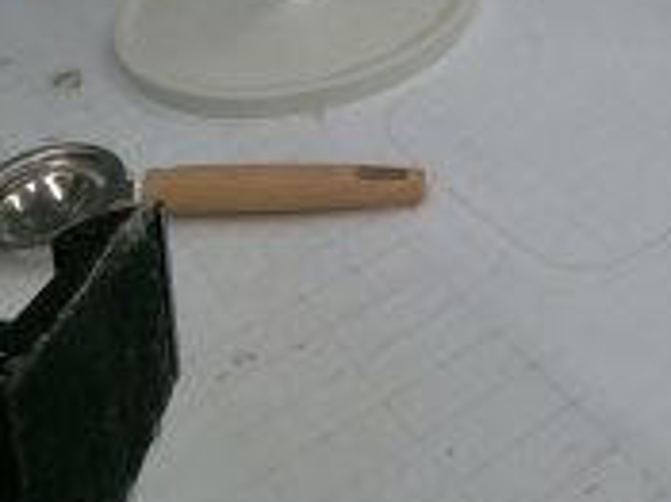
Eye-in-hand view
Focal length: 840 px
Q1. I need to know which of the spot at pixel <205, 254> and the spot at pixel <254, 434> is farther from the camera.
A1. The spot at pixel <205, 254>

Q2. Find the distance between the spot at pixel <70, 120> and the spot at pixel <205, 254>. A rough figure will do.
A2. 140 mm

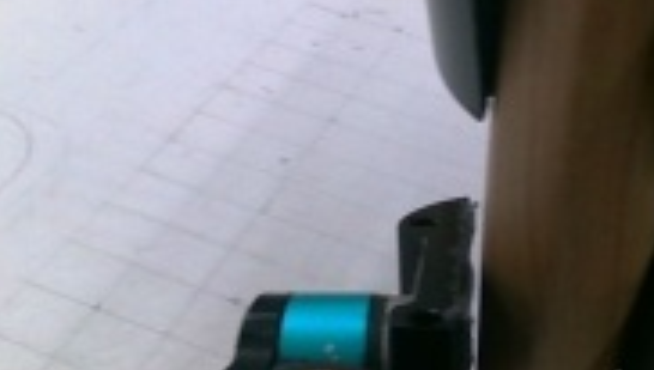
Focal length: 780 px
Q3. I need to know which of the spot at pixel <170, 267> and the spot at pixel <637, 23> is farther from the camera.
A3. The spot at pixel <170, 267>

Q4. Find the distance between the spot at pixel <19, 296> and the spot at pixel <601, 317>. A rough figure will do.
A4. 210 mm

